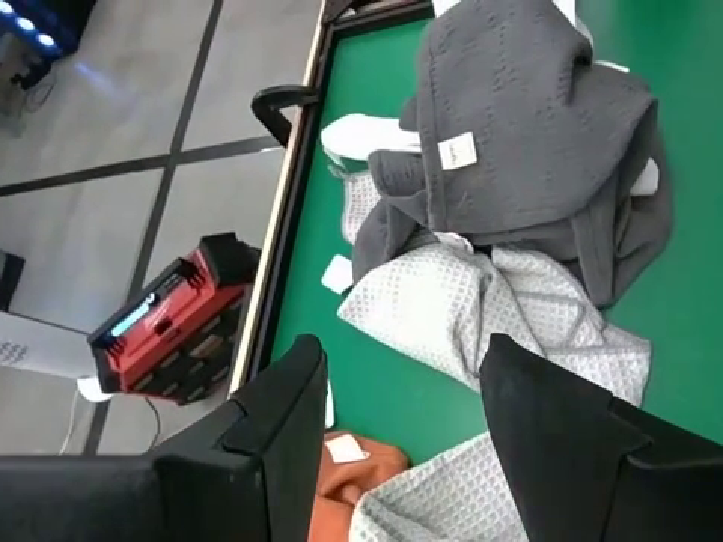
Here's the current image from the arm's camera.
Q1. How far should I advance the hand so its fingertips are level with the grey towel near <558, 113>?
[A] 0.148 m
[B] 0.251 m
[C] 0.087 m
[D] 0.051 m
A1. [B] 0.251 m

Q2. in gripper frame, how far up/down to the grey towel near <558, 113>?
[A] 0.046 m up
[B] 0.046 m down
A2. [A] 0.046 m up

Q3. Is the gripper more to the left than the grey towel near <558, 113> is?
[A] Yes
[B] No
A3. [A] Yes

